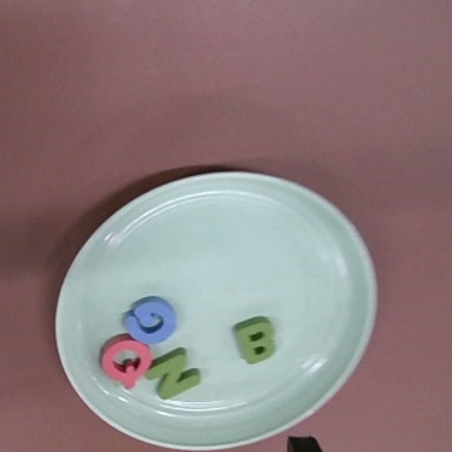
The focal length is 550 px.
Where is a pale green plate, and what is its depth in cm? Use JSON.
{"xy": [235, 248], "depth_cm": 34.3}
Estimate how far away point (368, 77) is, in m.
0.310
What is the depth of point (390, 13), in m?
0.297
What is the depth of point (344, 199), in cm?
34.0
